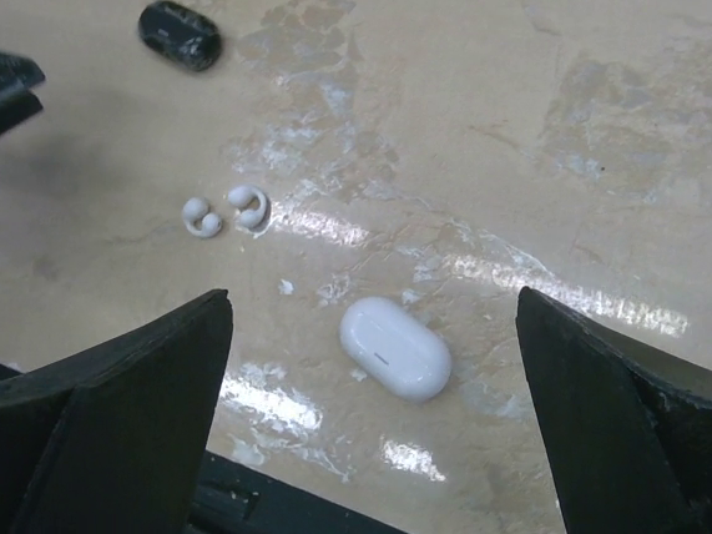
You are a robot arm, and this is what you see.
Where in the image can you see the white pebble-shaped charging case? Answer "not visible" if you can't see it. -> (395, 347)
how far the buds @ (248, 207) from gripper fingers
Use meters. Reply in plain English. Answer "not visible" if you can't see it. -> The buds @ (248, 207) sits 0.198 m from the gripper's fingertips.
